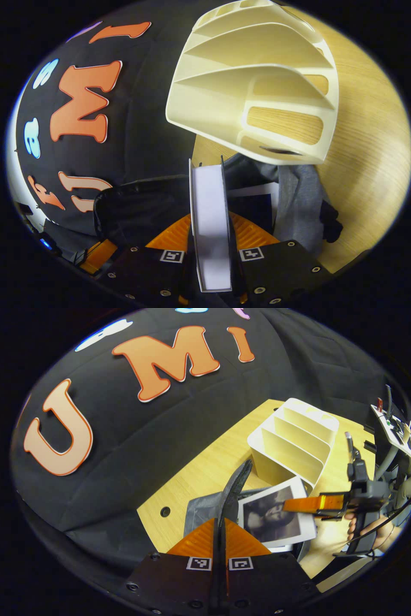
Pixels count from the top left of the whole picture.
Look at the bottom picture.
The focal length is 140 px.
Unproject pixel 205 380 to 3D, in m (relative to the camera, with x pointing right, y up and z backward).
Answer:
(-0.009, 0.375, -0.460)

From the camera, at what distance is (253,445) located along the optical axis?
39.2 centimetres

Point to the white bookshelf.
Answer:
(292, 440)

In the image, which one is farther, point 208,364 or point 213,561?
point 208,364

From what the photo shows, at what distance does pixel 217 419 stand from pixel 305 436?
0.41m

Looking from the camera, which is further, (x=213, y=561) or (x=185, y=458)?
(x=185, y=458)

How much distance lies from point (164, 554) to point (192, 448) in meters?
0.59

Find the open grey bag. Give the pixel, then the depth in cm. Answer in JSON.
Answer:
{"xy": [204, 509], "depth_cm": 43.3}

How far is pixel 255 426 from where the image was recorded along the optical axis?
0.70m

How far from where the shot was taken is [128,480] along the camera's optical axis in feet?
1.56

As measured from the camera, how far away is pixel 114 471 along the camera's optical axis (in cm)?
41.6

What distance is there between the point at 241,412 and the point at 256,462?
45.2cm

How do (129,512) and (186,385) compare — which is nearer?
(186,385)

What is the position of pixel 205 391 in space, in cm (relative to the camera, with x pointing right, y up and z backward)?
(-0.6, 33.0, -49.4)

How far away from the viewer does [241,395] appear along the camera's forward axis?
2.129 ft

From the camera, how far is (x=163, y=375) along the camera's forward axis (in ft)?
1.14

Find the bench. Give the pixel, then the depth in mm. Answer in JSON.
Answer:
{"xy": [208, 466], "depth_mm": 621}

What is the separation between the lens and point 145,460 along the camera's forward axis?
493 mm

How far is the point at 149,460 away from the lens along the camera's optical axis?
505 millimetres

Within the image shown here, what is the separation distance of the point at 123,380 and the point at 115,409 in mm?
104

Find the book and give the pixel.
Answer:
[274,517]
